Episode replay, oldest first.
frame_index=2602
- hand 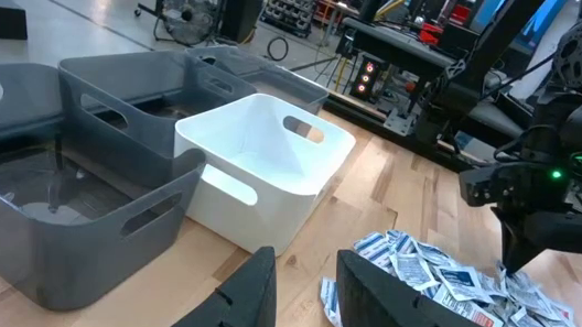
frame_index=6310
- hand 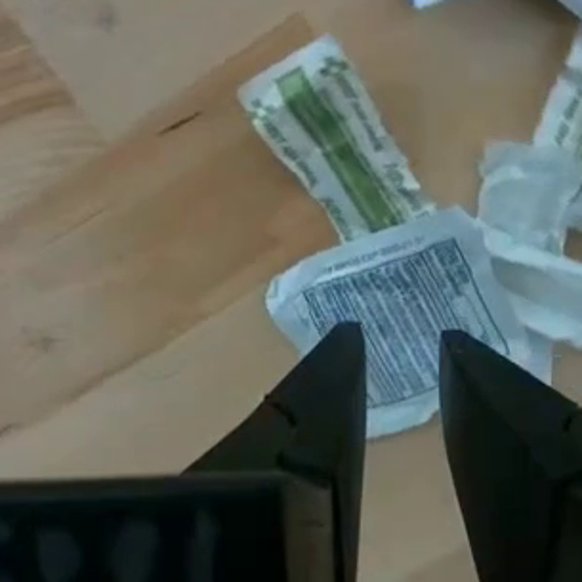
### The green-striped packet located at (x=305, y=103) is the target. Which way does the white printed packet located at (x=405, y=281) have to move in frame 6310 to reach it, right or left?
left

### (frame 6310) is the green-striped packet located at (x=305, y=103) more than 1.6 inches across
no

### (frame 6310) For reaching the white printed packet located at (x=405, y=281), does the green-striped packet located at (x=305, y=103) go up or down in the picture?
down

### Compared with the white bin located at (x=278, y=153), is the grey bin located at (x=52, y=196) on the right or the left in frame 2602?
left

